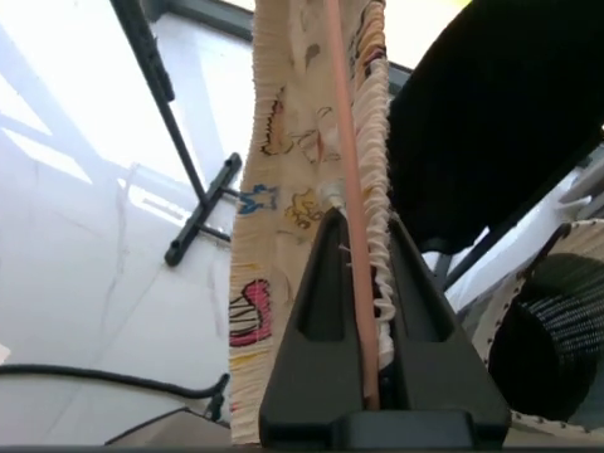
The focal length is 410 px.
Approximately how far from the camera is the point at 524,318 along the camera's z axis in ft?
4.465

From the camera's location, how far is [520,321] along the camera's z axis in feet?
4.458

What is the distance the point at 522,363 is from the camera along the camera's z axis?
51.86 inches

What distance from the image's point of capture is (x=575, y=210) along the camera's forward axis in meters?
1.493

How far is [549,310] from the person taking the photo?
1.338 m

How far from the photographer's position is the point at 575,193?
57.49 inches

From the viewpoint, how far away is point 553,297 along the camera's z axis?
131.4 centimetres
